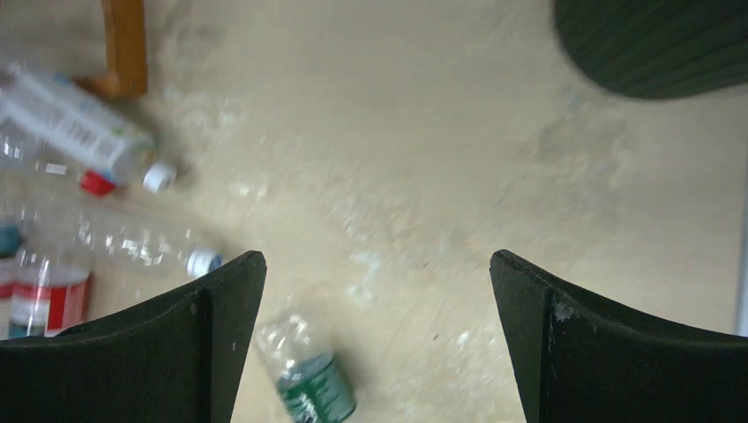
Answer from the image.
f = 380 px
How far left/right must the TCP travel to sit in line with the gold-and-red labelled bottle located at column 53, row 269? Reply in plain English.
My estimate is 0.347 meters left.

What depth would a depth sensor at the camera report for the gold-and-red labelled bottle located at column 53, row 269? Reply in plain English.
Somewhere near 0.399 meters.

